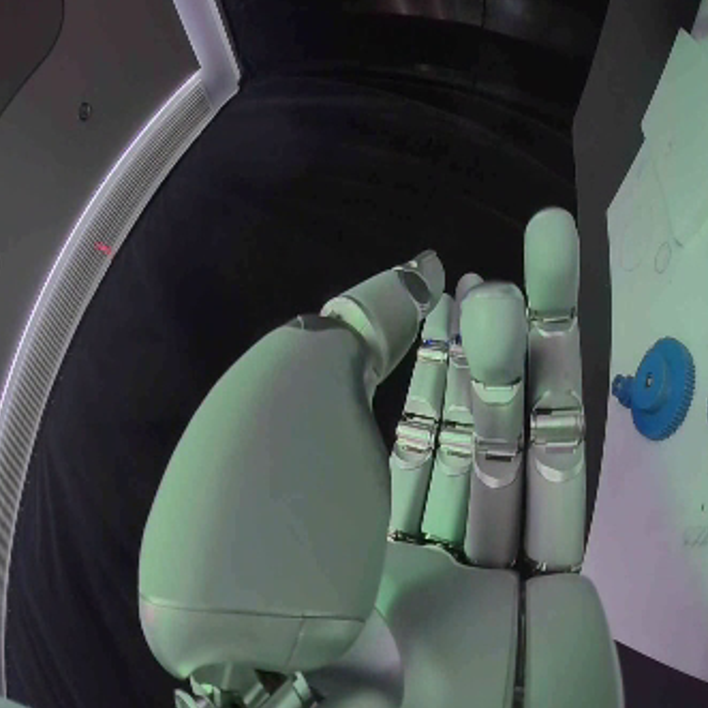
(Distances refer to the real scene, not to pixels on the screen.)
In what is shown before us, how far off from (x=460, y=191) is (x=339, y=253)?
1.345ft

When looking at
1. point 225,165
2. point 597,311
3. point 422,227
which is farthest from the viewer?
point 225,165

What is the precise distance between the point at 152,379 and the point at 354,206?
752 millimetres

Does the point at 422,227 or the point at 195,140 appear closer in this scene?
the point at 422,227

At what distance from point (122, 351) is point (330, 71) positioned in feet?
4.28

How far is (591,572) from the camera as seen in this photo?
0.16 meters

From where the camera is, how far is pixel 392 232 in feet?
2.60

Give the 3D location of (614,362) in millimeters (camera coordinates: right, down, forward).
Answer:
(258, 4, 215)

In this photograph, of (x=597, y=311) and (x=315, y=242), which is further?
(x=315, y=242)

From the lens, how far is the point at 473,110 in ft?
3.01

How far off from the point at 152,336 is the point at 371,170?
0.84 meters

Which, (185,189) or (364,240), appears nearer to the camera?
(364,240)

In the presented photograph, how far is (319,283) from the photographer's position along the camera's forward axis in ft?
2.53

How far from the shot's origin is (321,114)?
1043 millimetres

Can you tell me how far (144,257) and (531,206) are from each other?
1398mm

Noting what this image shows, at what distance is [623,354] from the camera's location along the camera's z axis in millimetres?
202

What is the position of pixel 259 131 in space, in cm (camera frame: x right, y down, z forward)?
(-41.2, -77.7, 109.0)

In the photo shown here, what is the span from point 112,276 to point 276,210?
31.16 inches

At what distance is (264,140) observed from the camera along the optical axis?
1.06 m

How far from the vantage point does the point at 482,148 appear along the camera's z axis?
0.85m

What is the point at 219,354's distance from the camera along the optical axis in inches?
29.77

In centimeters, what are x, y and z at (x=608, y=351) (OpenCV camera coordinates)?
(26.5, -0.5, 23.0)

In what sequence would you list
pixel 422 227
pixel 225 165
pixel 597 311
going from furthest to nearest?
pixel 225 165, pixel 422 227, pixel 597 311
